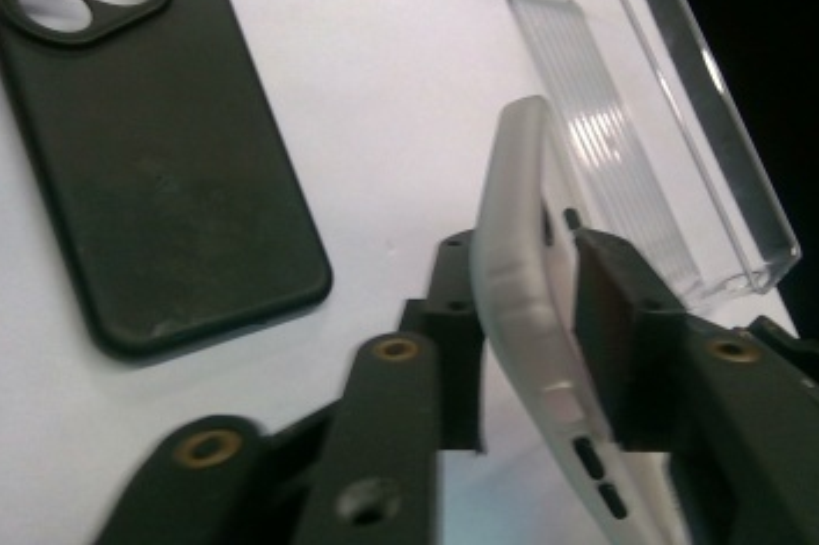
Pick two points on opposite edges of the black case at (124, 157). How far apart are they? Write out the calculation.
Physical size ~ 7.7 cm
Edges: (42, 186), (267, 107)
Size in pixels = sqrt((267 - 42)**2 + (186 - 107)**2) = 238 px
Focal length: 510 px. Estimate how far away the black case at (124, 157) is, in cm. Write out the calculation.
Depth = focal length * physical size / size in pixels = 510 * 7.7 / 238 = 16.5 cm
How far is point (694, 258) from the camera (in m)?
0.398
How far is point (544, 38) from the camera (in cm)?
36.0
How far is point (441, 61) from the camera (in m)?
0.286
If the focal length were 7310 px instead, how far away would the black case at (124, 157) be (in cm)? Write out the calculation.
Depth = focal length * physical size / size in pixels = 7310 * 7.7 / 238 = 236.5 cm
